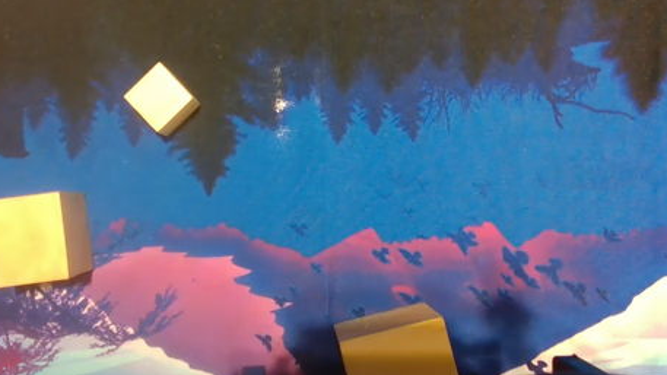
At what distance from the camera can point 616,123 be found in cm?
43.6

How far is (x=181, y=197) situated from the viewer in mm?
420

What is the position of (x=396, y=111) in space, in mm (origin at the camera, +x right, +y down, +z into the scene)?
(40, -49, 429)

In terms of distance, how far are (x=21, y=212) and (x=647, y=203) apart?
383 mm

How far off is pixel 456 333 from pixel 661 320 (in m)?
0.131

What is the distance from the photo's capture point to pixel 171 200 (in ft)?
1.376

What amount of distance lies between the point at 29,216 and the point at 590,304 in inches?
13.70

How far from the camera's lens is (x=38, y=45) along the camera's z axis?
417mm

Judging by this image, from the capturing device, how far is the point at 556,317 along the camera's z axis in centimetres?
43.2

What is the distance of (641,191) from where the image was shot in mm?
436

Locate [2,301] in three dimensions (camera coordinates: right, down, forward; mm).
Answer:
(-213, 73, 411)

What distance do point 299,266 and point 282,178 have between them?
5.8 cm

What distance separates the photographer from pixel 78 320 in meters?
0.414

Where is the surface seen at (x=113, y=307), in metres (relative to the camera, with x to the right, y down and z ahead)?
(-0.142, 0.077, 0.415)

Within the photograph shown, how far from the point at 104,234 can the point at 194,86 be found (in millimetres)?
111

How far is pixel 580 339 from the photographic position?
43.2cm

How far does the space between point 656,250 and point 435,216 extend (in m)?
0.142

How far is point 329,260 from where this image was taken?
42.4cm
